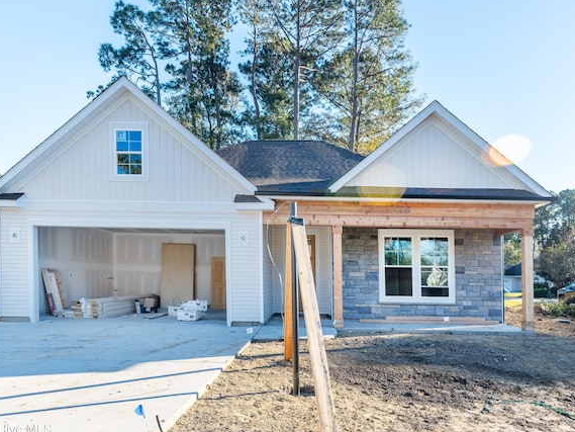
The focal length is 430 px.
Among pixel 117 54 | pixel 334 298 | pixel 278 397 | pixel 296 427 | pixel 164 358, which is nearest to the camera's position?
pixel 296 427

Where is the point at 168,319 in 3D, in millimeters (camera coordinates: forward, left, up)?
(11278, 3185, -2755)

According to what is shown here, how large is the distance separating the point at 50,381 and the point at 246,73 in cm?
2282

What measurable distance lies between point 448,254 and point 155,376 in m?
8.36

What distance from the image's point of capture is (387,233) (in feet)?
36.8

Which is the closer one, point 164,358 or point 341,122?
point 164,358

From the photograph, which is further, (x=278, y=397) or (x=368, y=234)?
(x=368, y=234)

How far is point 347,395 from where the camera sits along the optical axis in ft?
16.2

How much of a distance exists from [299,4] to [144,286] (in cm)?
1763

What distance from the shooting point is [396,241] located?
11.2 meters

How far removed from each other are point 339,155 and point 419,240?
12.6ft

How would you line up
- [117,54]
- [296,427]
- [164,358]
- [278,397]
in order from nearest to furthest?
[296,427]
[278,397]
[164,358]
[117,54]

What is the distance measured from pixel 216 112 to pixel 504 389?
73.9 feet

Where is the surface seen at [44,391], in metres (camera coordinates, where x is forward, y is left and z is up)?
(4.76, 2.76, -1.99)

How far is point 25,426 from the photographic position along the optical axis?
3756 mm

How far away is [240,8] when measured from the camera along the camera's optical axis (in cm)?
2469

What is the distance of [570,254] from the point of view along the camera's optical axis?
27.5 meters

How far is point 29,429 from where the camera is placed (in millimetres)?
3680

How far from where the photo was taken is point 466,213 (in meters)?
9.91

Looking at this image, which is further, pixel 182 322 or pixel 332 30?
pixel 332 30

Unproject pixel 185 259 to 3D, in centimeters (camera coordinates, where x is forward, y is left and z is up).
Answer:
(1446, 349, -149)

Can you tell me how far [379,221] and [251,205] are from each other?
3003mm

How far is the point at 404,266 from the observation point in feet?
36.7
